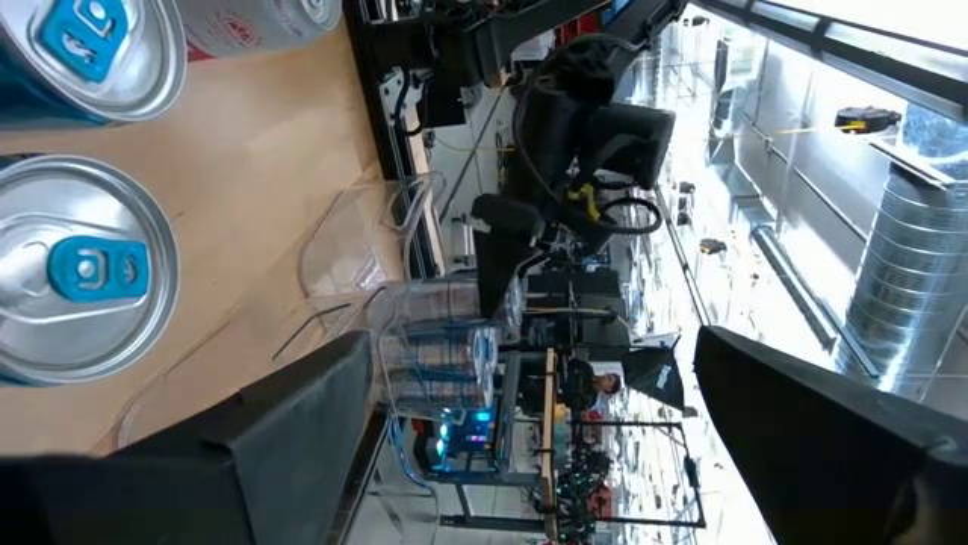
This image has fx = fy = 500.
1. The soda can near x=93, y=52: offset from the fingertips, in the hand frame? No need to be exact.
Head 10 cm left, 6 cm up and 3 cm forward.
